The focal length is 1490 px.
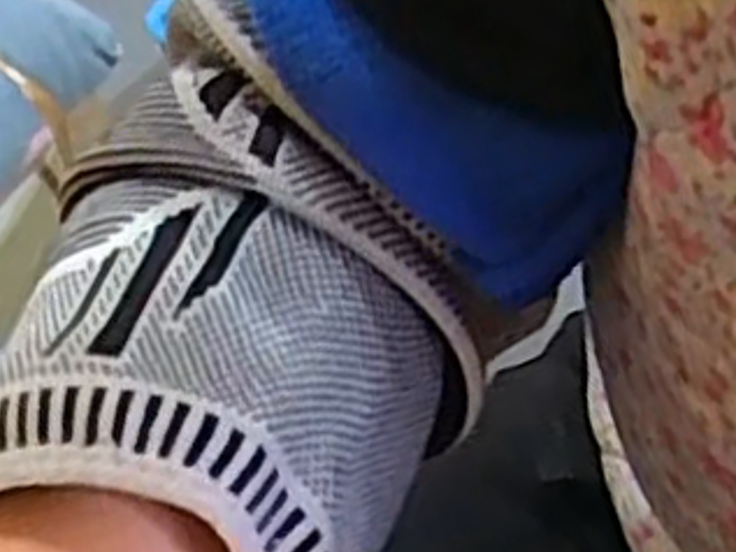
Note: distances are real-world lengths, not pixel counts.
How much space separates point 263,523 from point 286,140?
0.315ft

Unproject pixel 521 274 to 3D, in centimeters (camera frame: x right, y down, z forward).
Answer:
(3.4, 0.0, 33.2)

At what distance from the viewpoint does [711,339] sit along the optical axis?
29.3 centimetres

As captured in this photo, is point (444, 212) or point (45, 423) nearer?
point (45, 423)

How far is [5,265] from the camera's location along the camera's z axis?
33.98 inches

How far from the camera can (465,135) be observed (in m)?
0.316

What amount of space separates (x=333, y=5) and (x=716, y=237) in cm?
10.4

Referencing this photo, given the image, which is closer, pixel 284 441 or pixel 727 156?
pixel 727 156

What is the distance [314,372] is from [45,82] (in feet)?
1.848

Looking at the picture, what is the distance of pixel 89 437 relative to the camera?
27.8 cm

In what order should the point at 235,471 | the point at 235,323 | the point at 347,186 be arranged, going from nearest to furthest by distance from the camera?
the point at 235,471 → the point at 235,323 → the point at 347,186

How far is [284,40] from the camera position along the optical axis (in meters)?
0.331

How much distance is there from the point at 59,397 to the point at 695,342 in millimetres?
127

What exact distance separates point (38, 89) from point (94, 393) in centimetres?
57.5

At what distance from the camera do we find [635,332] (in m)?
0.334

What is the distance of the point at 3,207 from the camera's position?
853mm

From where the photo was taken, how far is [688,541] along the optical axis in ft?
1.155

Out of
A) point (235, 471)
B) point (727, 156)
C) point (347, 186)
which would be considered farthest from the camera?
point (347, 186)

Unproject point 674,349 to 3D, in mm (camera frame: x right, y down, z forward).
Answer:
(65, 15, 313)

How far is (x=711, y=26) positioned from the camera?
0.781ft

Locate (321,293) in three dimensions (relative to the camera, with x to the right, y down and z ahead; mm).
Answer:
(-10, 4, 324)

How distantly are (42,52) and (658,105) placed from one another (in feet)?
2.073

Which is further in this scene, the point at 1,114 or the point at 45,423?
the point at 1,114
